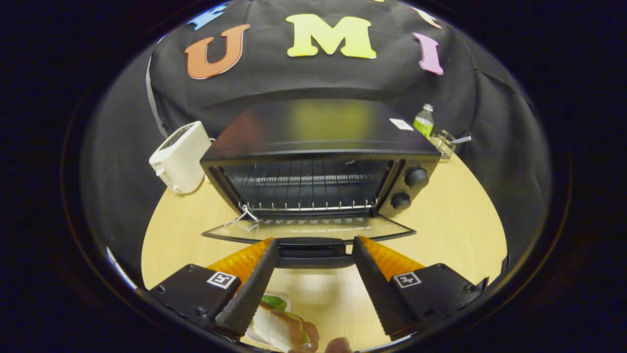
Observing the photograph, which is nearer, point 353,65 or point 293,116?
point 293,116

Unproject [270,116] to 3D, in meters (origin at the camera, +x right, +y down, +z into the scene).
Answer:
(-0.080, -0.119, 0.237)

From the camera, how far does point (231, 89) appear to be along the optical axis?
445 millimetres

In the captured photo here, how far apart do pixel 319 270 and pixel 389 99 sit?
719 mm

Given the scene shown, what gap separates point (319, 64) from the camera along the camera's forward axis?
1.408 feet

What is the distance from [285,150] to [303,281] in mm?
229

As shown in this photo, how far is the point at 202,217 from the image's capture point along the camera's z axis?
0.961ft

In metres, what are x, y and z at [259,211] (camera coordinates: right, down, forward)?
(-0.110, 0.071, 0.279)

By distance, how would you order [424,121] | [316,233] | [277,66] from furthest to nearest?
[277,66]
[424,121]
[316,233]

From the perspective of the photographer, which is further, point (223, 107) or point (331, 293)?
point (223, 107)

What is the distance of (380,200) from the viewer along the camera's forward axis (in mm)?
247

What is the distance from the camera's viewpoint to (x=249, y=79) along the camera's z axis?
16.99 inches

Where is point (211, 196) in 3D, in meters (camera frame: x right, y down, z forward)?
(-0.282, 0.055, 0.344)

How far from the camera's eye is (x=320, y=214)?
28.4 centimetres

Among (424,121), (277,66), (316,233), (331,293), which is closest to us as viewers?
(331,293)

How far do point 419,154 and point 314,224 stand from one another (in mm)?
214

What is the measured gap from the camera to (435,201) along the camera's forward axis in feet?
1.064

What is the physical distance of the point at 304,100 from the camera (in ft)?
0.989

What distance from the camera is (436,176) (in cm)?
39.1

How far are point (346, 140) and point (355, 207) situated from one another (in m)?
0.165

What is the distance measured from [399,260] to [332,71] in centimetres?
64.2

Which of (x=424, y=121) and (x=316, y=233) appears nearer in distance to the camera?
(x=316, y=233)

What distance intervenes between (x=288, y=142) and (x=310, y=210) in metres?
0.163
